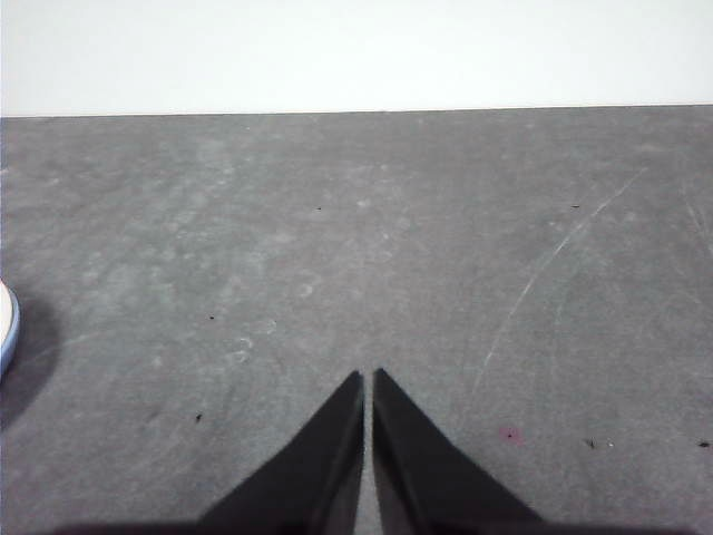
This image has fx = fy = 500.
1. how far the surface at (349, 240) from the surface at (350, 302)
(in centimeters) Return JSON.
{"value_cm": 8.3}
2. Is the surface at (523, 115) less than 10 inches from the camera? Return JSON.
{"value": false}
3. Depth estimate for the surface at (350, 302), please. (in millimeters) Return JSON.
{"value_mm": 341}
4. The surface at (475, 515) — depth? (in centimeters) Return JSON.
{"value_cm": 6.7}
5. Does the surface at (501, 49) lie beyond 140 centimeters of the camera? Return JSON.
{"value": false}
